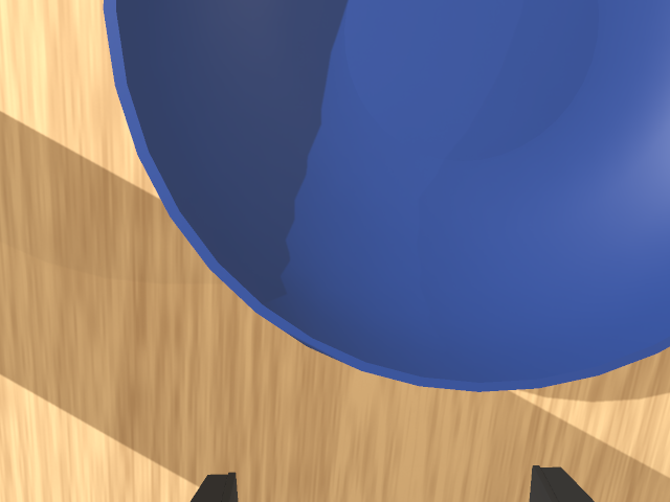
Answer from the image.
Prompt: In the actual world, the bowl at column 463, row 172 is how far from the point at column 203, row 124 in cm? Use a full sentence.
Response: The distance from the bowl at column 463, row 172 to the point at column 203, row 124 is 8.7 cm.

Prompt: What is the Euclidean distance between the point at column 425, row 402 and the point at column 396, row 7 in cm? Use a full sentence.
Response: The direct distance between the point at column 425, row 402 and the point at column 396, row 7 works out to 14.3 cm.

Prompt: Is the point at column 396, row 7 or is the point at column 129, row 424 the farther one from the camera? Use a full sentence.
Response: Of the point at column 396, row 7 and the point at column 129, row 424, the one with the larger depth is the point at column 129, row 424.

